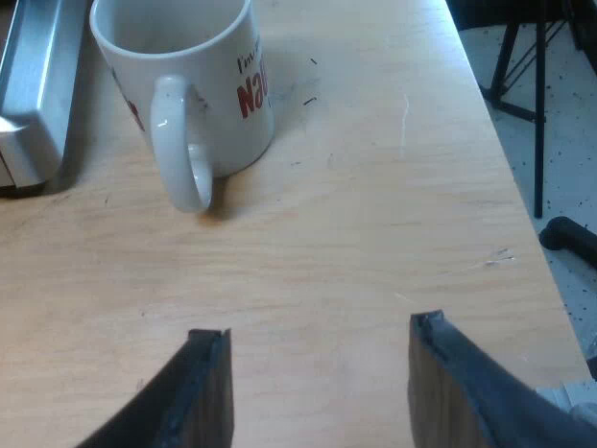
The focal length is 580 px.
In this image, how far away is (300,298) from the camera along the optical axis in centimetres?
31.1

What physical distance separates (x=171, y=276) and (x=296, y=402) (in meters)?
0.100

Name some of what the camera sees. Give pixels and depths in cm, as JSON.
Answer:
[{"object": "mug", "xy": [223, 107], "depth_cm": 31.2}]

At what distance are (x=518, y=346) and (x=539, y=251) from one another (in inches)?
2.27

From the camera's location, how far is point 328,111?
0.385m

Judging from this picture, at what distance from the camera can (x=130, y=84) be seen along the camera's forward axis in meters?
0.301

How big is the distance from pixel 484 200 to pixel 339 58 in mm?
150

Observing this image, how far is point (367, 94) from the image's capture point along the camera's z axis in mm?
391

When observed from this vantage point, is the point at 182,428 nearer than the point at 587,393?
Yes

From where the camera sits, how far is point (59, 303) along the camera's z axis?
1.054ft

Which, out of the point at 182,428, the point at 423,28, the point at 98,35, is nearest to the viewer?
the point at 182,428

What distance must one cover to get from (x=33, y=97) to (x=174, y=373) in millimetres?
285

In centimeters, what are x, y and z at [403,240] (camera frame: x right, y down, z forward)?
(5.9, 0.9, 32.6)

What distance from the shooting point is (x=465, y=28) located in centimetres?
147.2

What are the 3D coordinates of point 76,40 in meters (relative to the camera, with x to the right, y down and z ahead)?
(-0.147, -0.122, 0.397)

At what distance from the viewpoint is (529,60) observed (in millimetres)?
1404

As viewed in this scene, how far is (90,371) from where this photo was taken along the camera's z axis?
0.978ft

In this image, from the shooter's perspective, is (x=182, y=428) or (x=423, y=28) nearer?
(x=182, y=428)
